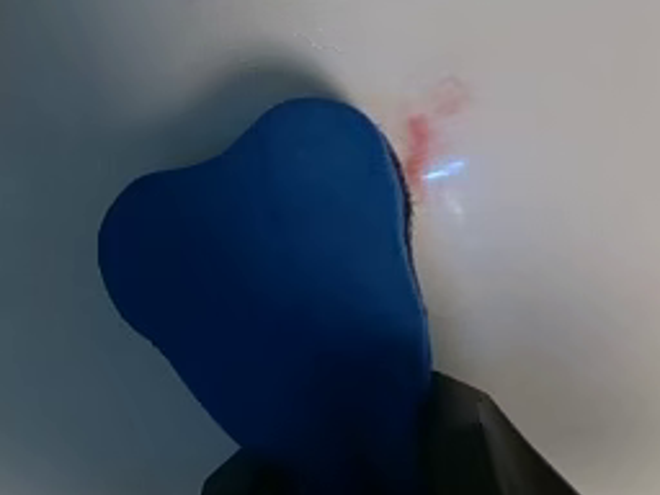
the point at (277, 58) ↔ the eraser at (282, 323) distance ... 3.6 cm
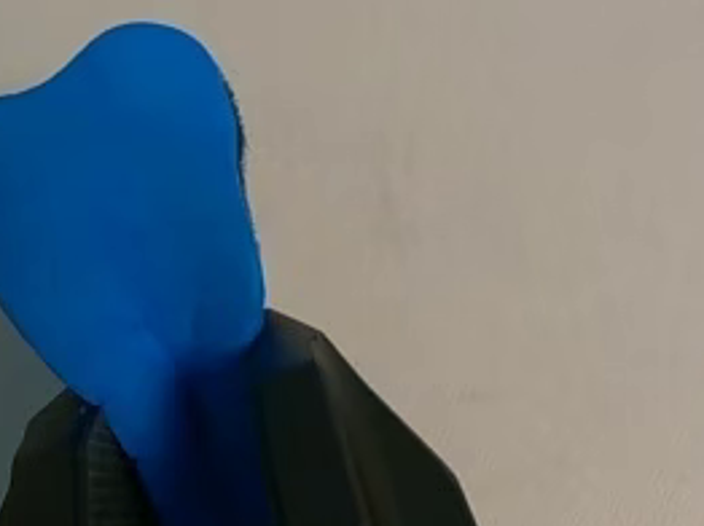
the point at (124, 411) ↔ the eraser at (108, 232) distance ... 1.9 cm
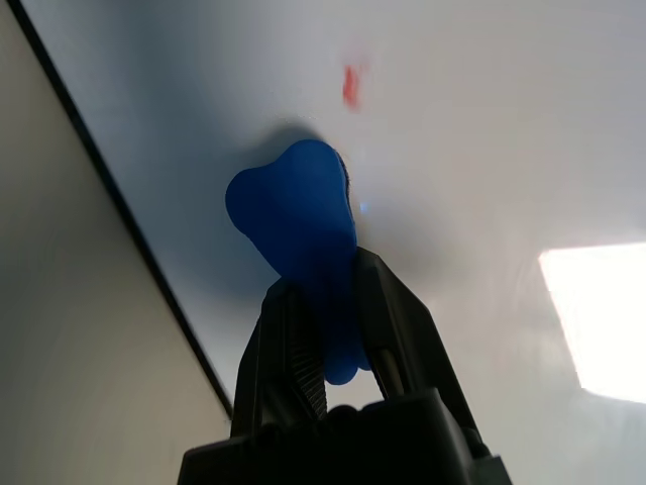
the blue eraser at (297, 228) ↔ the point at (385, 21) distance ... 6.5 cm
